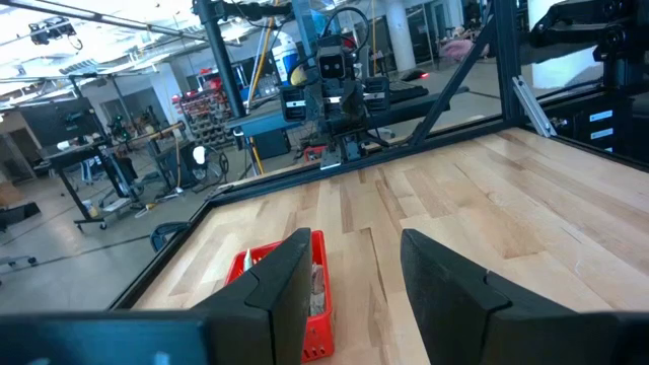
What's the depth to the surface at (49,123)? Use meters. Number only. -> 2.95
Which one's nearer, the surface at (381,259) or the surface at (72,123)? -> surface at (381,259)
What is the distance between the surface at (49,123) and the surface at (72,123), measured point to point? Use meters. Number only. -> 0.18
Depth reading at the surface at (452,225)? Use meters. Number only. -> 0.34
